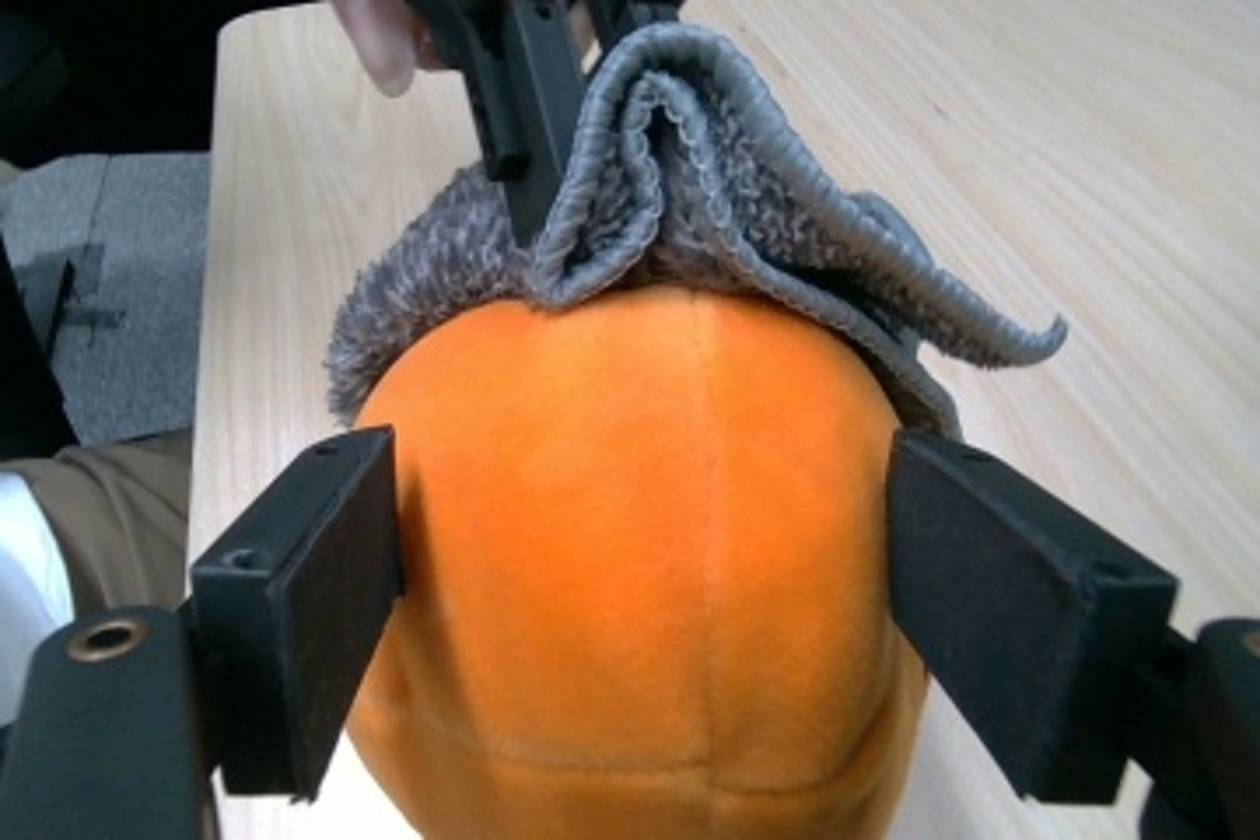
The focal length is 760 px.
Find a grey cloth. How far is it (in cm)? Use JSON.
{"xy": [701, 204], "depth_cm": 10.7}
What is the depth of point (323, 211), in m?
0.336
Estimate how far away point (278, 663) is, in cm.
6.5
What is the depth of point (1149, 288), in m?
0.285
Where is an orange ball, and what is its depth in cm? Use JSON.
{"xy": [649, 673], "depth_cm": 8.0}
